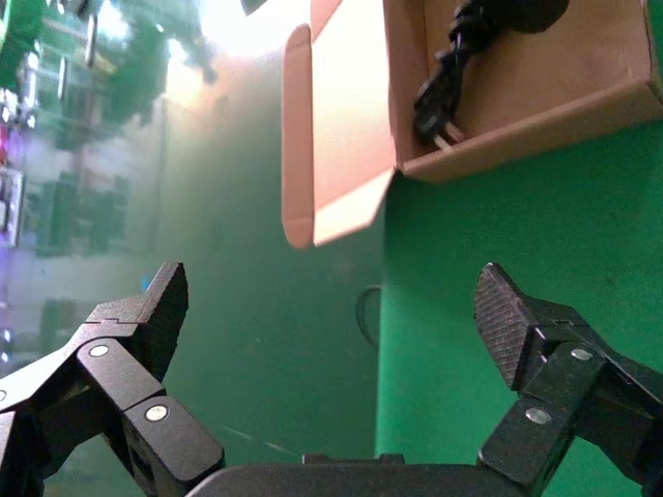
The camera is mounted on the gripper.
Input: How do the surface at (631,440) and the surface at (483,216) compare, which is closer to the camera?
Output: surface at (631,440)
Input: What depth would a depth sensor at the camera report for the surface at (397,146)? (in centimeters) Digits only.
Output: 40.1
Input: The surface at (554,57) or the surface at (422,337): which one is farther away from the camera?
Output: surface at (422,337)
